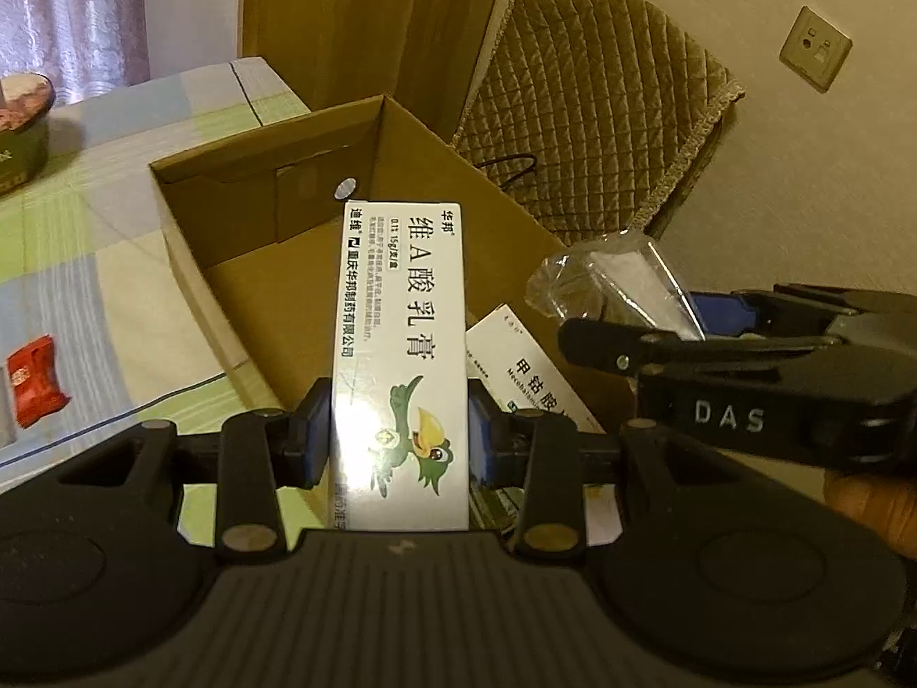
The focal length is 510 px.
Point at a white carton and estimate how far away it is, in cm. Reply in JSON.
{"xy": [398, 372], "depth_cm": 13.5}
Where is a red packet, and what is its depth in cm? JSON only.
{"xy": [37, 396], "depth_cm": 30.0}
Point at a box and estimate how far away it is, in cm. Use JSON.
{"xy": [248, 205], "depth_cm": 40.5}
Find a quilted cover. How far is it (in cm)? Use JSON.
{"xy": [594, 84], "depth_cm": 72.7}
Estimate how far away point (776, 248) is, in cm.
63.3
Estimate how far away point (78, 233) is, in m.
0.420
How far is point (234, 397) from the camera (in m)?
0.360
